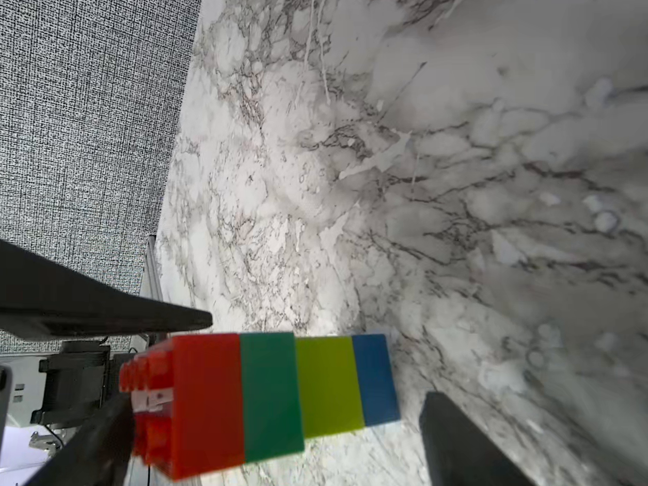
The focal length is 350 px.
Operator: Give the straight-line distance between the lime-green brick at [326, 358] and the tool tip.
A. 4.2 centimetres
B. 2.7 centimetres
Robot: A
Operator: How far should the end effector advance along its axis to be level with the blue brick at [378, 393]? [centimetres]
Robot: 3.4 centimetres
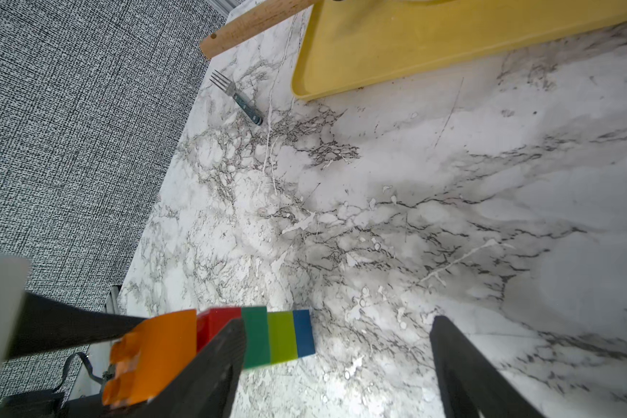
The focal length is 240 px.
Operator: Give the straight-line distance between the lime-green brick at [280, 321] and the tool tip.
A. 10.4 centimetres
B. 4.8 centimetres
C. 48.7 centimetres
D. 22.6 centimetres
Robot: A
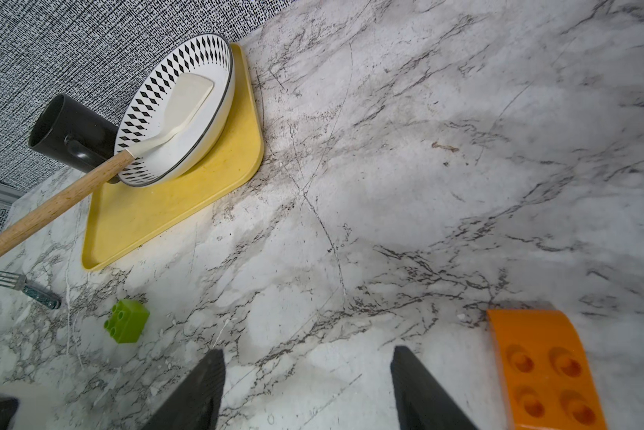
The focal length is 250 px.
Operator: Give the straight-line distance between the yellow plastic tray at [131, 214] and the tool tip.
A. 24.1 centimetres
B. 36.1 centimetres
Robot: B
